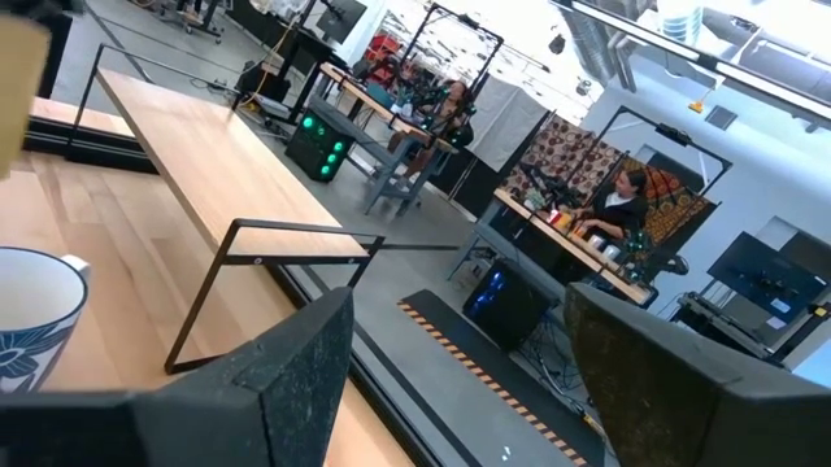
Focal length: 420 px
fingertip-to-blue-patterned mug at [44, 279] distance: 334 millimetres
